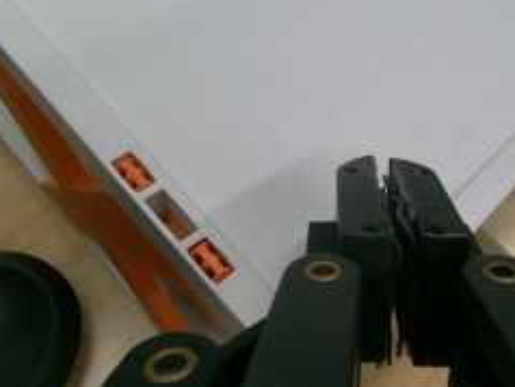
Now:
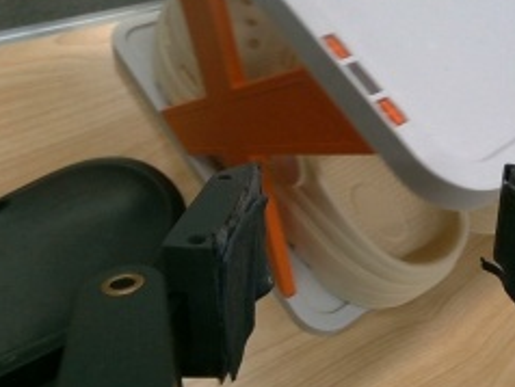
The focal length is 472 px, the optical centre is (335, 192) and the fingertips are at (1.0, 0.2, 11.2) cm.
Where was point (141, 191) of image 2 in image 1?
[18, 292]
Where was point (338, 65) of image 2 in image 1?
[136, 200]
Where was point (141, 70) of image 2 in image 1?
[13, 138]
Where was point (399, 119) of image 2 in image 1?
[220, 271]
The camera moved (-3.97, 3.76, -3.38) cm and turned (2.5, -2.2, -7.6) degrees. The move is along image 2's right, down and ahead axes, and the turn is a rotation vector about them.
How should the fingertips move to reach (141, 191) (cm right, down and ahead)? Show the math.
In image 1: (18, 292)
Lens distortion: small
Without the rotation = (18, 292) rotated by (-2.5, 2.2, 7.6) degrees = (30, 270)
Disparity in x = 30 - 141 = -111 px
Pixels from centre = 30 - 335 = -305 px
Depth = (focal length · move right - pixels from centre · move ahead) / disparity = (472 · (-3.97) - (-305) · (-3.38)) / (-111) = (-1873.84 - 1030.9) / (-111) = -2904.74 / (-111) = 26.2 cm
Right of the camera = (x - centre x) · depth / focal length = (141 - 335) · 26.2 / 472 = -10.8 cm
Down from the camera = (y - centre y) · depth / focal length = (191 - 192) · 26.2 / 472 = -0.1 cm
Offset = (right, down, depth) - fingertips = (-10.8, -0.1, 26.2) - (1.0, 0.2, 11.2) = (-11.8, -0.3, 15.0) cm
Between the fingers? no
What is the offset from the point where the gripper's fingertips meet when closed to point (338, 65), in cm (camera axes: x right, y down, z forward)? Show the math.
In image 1: (136, 200)
Lens distortion: small
Without the rotation = (136, 200) rotated by (-2.5, 2.2, 7.6) degrees = (156, 195)
Disparity in x = 156 - 338 = -182 px
Pixels from centre = 156 - 335 = -179 px
Depth = (focal length · move right - pixels from centre · move ahead) / disparity = (472 · (-3.97) - (-179) · (-3.38)) / (-182) = (-1873.84 - 605.02) / (-182) = -2478.86 / (-182) = 13.6 cm
Right of the camera = (x - centre x) · depth / focal length = (338 - 335) · 13.6 / 472 = 0.1 cm
Down from the camera = (y - centre y) · depth / focal length = (65 - 192) · 13.6 / 472 = -3.7 cm
Offset = (right, down, depth) - fingertips = (0.1, -3.7, 13.6) - (1.0, 0.2, 11.2) = (-0.9, -3.9, 2.4) cm
Between the fingers? no
